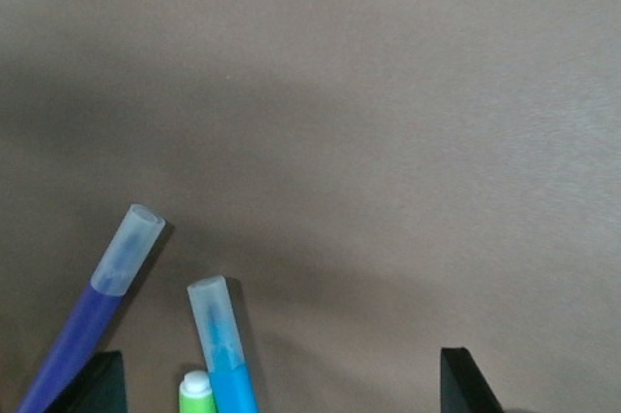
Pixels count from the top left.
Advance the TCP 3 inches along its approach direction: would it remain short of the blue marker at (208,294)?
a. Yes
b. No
b
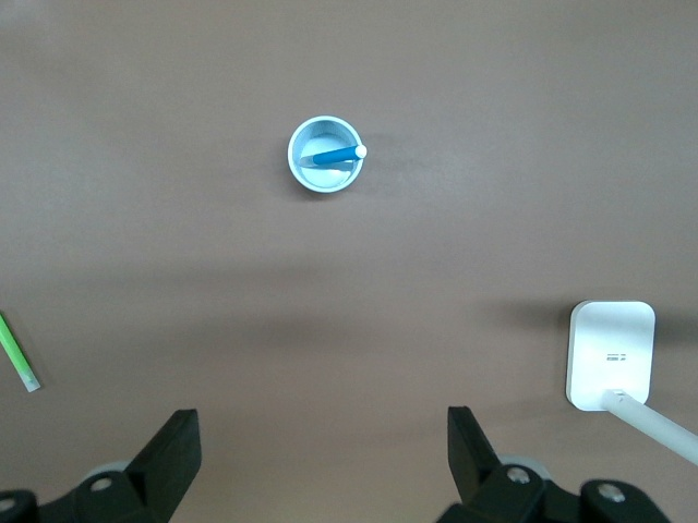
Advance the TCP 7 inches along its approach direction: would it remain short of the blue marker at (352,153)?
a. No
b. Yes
b
